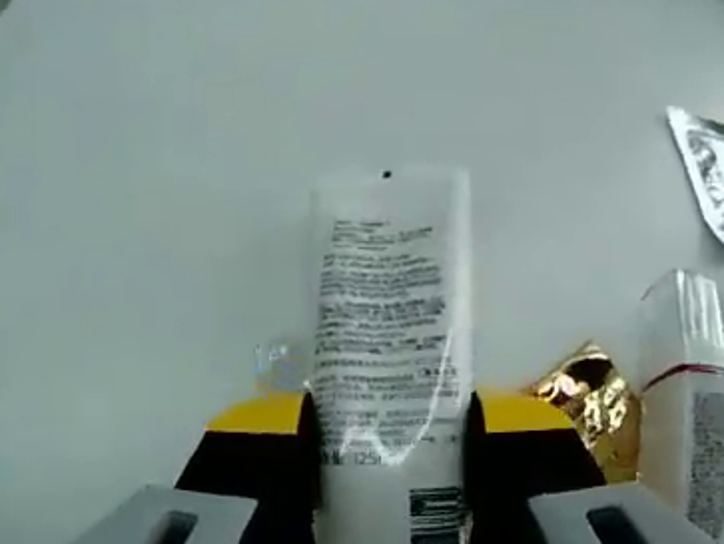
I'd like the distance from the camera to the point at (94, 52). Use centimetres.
25

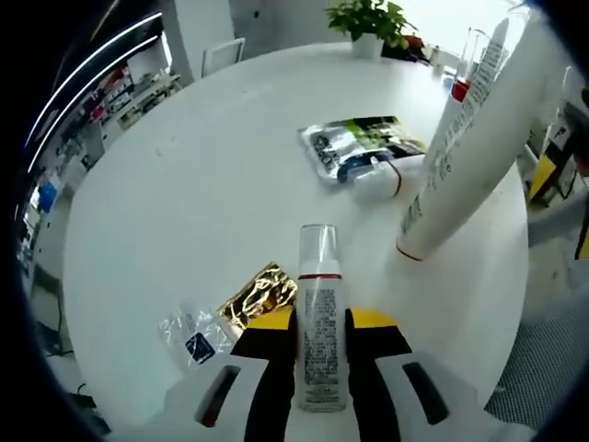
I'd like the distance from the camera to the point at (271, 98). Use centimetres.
32

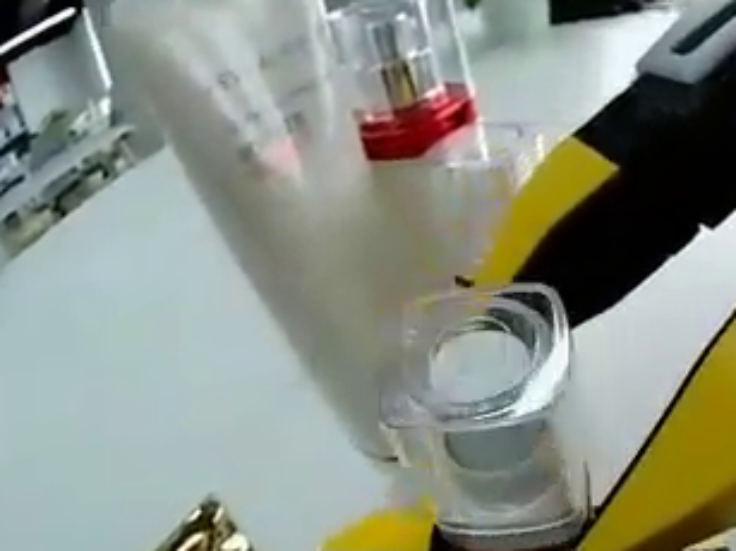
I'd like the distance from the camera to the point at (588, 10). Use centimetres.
91

